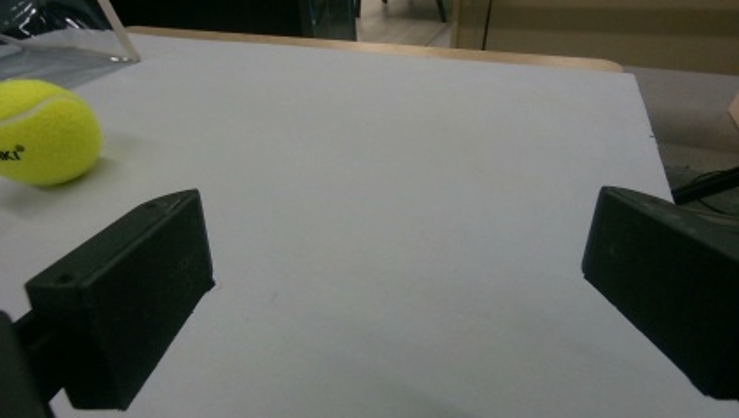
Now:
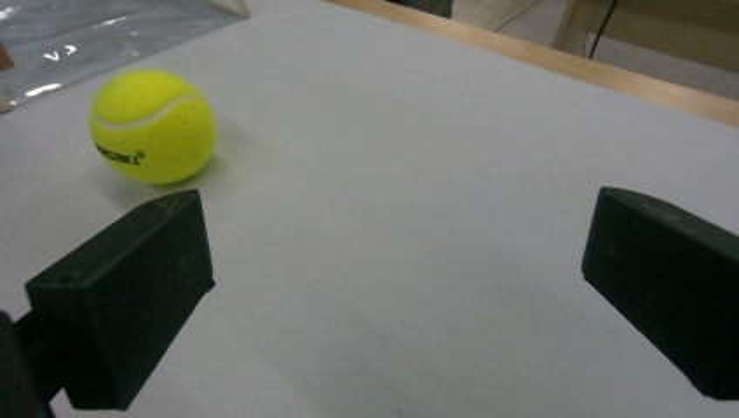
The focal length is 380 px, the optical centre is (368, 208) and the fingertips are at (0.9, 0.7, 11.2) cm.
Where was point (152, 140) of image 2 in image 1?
[29, 132]
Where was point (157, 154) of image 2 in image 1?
[37, 146]
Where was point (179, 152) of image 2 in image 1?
[60, 143]
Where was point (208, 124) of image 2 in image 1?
[88, 120]
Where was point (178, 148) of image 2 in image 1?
[58, 140]
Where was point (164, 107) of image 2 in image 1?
[38, 103]
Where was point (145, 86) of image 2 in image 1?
[17, 88]
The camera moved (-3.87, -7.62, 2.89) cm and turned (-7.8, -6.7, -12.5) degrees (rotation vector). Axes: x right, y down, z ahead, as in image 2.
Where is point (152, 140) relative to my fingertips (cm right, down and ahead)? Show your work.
In image 1: (29, 132)
Lens distortion: small
With the camera's turn undone = (29, 132) rotated by (7.8, 6.7, 12.5) degrees = (116, 21)
Shift in y = 21 - 140 = -119 px
Pixels from centre = 21 - 208 = -187 px
Depth = (focal length * move down - pixels from centre * move ahead) / shift = (380 * (-7.62) - (-187) * 2.89) / (-119) = (-2895.6 - (-540.43)) / (-119) = -2355.17 / (-119) = 19.8 cm
Right of the camera ≈ -11.4 cm
Down from the camera ≈ -3.6 cm
From the fingertips = (right, down, depth) - fingertips = (-11.4, -3.6, 19.8) - (0.9, 0.7, 11.2) = (-12.3, -4.3, 8.6) cm
Between the fingers? no
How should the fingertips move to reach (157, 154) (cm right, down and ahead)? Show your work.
In image 1: (37, 146)
Lens distortion: small
With the camera's turn undone = (37, 146) rotated by (7.8, 6.7, 12.5) degrees = (121, 36)
Shift in y = 36 - 154 = -118 px
Pixels from centre = 36 - 208 = -172 px
Depth = (focal length * move down - pixels from centre * move ahead) / shift = (380 * (-7.62) - (-172) * 2.89) / (-118) = (-2895.6 - (-497.08)) / (-118) = -2398.52 / (-118) = 20.3 cm
Right of the camera = (x - centre x) * depth / focal length = (157 - 368) * 20.3 / 380 = -11.3 cm
Down from the camera = (y - centre y) * depth / focal length = (154 - 208) * 20.3 / 380 = -2.9 cm
From the fingertips = (right, down, depth) - fingertips = (-11.3, -2.9, 20.3) - (0.9, 0.7, 11.2) = (-12.2, -3.6, 9.1) cm
Between the fingers? no
